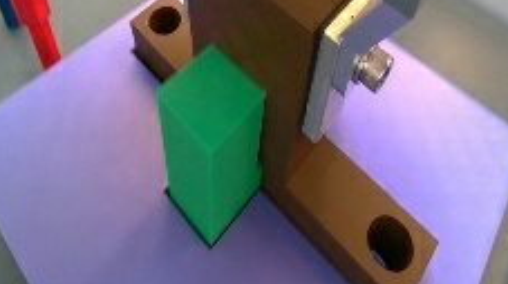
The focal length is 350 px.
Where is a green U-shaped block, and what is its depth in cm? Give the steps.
Pixel: (211, 112)
Edges: (166, 151), (257, 139)
Size in the image = √((257 − 166)² + (151 − 139)²) = 92 px
Physical size ≈ 3.7 cm
Distance = focal length × physical size / size in the image = 350 × 3.7 / 92 = 14.1 cm
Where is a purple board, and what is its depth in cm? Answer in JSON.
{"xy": [70, 171], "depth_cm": 17.7}
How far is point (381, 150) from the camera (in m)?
0.195
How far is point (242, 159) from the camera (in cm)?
14.5
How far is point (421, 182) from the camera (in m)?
0.186
